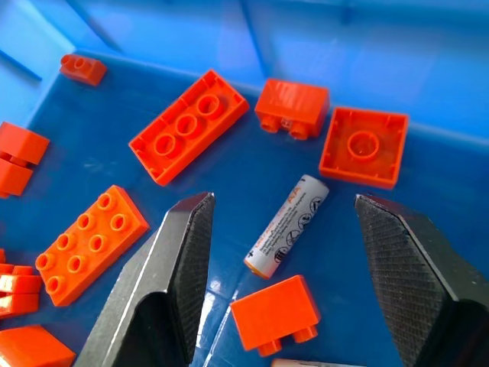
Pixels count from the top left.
the depth at the small orange brick at (x=276, y=313)?
Answer: 12.0 centimetres
